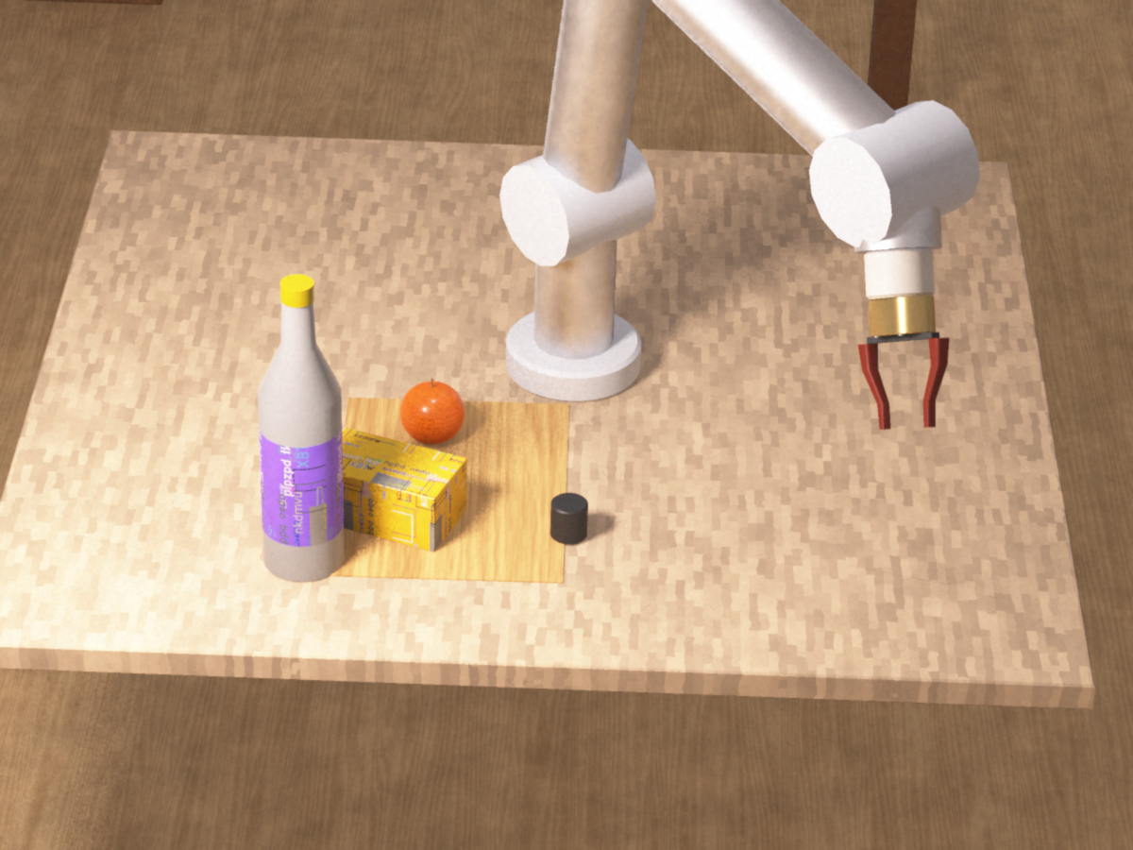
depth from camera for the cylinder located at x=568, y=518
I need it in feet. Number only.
10.4

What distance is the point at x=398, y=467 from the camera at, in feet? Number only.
10.4

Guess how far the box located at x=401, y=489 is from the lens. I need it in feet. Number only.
10.3

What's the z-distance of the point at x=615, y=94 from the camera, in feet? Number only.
10.5

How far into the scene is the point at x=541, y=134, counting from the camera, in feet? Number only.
17.4

